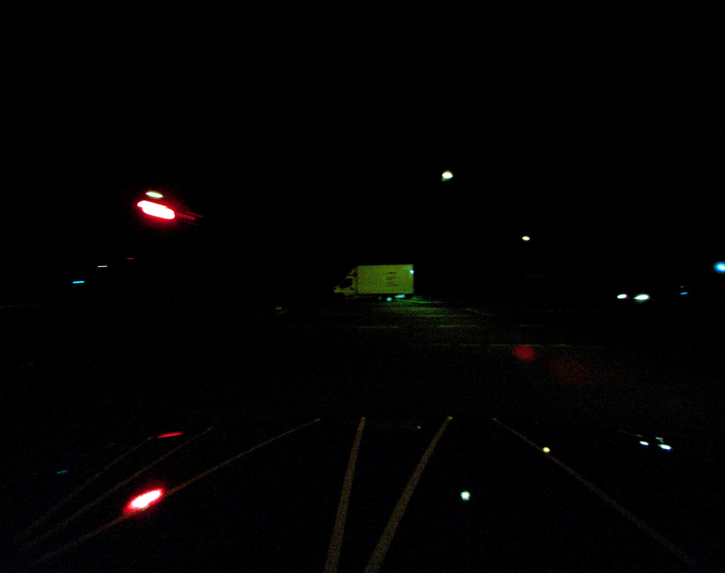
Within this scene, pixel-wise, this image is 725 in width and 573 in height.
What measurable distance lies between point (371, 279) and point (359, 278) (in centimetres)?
125

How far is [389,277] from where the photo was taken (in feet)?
66.4

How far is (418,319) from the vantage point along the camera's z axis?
11069 mm

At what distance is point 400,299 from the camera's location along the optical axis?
20.7 m

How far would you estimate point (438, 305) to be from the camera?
16211mm

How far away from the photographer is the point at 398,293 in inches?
814

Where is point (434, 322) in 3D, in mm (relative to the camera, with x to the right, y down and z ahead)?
(2796, 1322, 10101)

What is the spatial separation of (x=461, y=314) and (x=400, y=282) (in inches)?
318

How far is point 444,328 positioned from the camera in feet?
29.6

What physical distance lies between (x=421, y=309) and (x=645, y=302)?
41.0 feet

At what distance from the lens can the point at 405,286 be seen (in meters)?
20.1

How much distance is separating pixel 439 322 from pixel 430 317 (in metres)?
1.13

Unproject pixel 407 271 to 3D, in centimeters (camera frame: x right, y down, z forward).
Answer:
(346, -138, 2004)

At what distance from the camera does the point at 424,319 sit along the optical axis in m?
10.9

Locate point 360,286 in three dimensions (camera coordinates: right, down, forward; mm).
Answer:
(-306, -186, 20465)

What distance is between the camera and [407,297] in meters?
21.4
